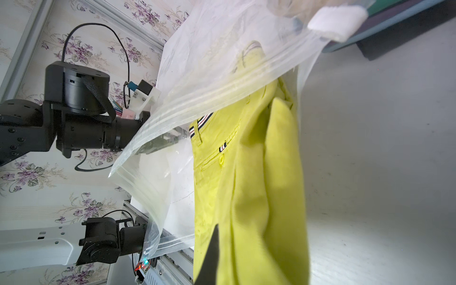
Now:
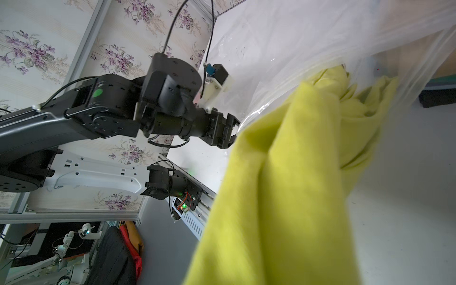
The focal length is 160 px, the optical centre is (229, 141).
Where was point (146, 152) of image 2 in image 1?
[107, 203]
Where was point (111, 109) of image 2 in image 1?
moved
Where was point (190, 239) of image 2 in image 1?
out of view
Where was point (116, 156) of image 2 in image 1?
[67, 219]
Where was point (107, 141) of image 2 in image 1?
[51, 203]
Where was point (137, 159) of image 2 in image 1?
[96, 215]
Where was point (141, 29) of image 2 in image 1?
hidden
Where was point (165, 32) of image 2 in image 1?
[110, 69]
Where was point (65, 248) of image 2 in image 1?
out of view
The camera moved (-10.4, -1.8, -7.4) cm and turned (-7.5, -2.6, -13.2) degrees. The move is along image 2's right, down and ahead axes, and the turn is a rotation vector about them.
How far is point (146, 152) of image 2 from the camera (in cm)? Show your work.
Same point in image 1: (107, 203)
Lens distortion: small
Corrected for the turn = (107, 203) rotated by (7.5, 2.6, 13.2) degrees = (114, 152)
Parallax in x = 114 − 146 = -32 px
Pixels from centre = 114 − 229 = -115 px
Depth = (focal length × move right − pixels from centre × move ahead) / parallax = (160 × (-10.4) − (-115) × (-7.4)) / (-32) = (-1664 − 851) / (-32) = -2515 / (-32) = 78.6 cm
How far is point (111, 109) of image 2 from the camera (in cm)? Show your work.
Same point in image 1: it moved, so can't triangulate
Depth ≈ 21.5 cm
